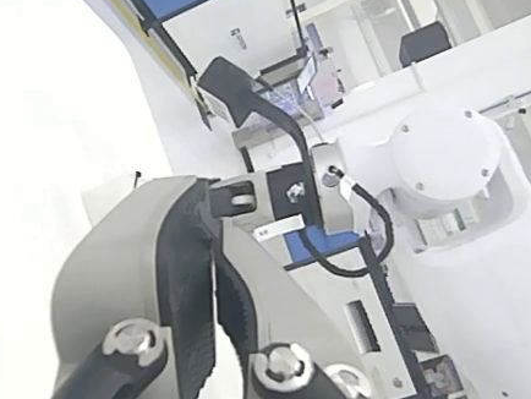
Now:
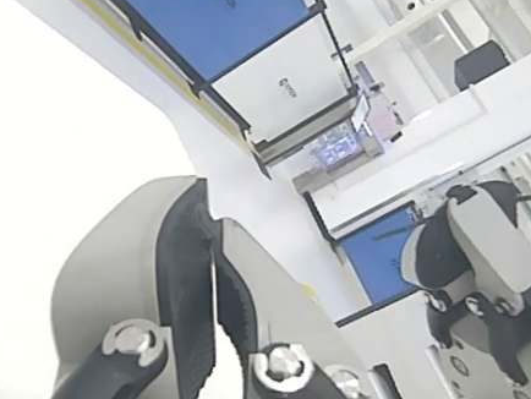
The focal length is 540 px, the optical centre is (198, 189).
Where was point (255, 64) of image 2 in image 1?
[208, 8]
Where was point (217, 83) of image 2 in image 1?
[167, 23]
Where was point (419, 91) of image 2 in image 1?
[363, 61]
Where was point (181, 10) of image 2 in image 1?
out of view
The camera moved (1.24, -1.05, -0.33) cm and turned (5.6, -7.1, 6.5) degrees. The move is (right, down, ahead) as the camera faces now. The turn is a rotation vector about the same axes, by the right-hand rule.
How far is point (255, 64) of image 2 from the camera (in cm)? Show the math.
Same point in image 1: (208, 8)
Lens distortion: small
With the camera's turn undone = (208, 8) rotated by (-5.6, 7.1, -6.5) degrees = (257, 60)
Parallax in y = 60 - 64 = -4 px, too small to triangulate
Estimated depth ~ 279.2 cm
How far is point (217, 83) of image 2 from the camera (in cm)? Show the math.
Same point in image 1: (167, 23)
Lens distortion: small
With the camera's turn undone = (167, 23) rotated by (-5.6, 7.1, -6.5) degrees = (219, 80)
Parallax in y = 80 - 83 = -3 px, too small to triangulate
Estimated depth ~ 286.4 cm
